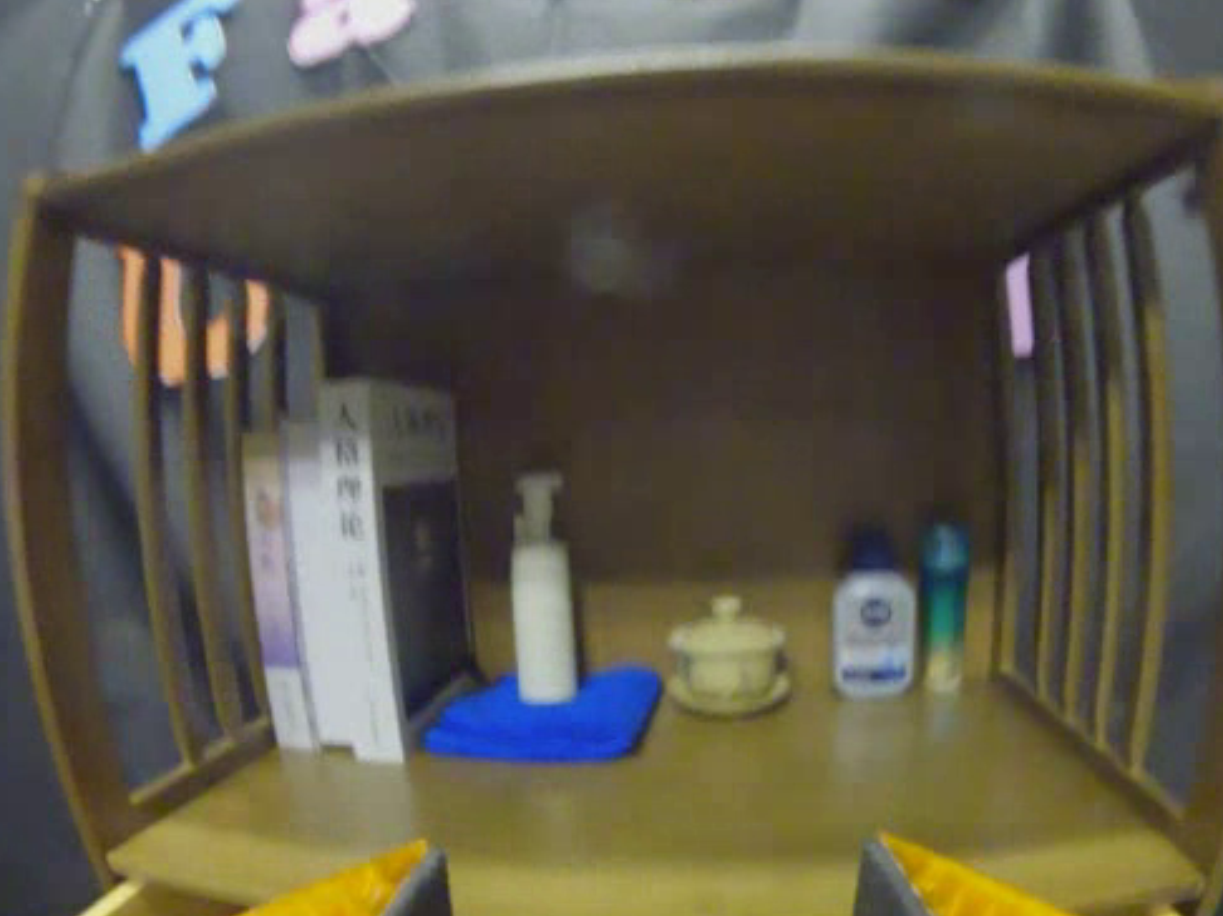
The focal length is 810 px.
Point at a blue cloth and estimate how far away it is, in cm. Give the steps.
Pixel: (489, 726)
Edges: (425, 732), (653, 709)
Size in the image = sqrt((653 - 425)^2 + (732 - 709)^2) = 229 px
Physical size ≈ 15.4 cm
Distance from the camera = focal length * physical size / size in the image = 810 * 15.4 / 229 = 54.5 cm
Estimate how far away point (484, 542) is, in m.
0.629
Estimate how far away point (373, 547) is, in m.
0.464
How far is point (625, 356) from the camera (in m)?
0.605
